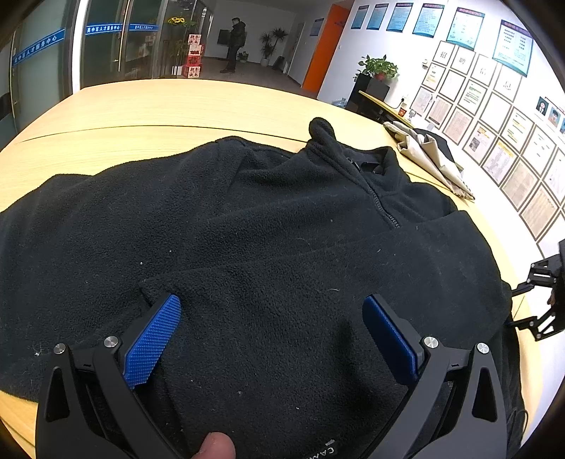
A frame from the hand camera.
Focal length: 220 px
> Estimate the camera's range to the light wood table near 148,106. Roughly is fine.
312 mm
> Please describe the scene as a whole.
A dark fleece garment with a zipped collar is spread over a pale table, with black and blue gripper fingers in the foreground. Behind it are a folded beige cloth, a green potted plant and a white wall covered with posters and framed sheets. A person in dark clothing stands in the background near an orange door panel.
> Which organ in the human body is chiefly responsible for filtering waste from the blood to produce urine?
The kidney
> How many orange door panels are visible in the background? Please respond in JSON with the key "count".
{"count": 1}
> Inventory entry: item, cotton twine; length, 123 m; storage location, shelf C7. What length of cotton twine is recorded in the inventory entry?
The recorded length of cotton twine is 123 m.
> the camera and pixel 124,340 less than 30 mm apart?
Nope
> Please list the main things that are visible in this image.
Dark garment, table, gripper fingers, potted plant, beige cloth, wall papers, person
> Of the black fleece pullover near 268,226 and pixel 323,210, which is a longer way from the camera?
Pixel 323,210
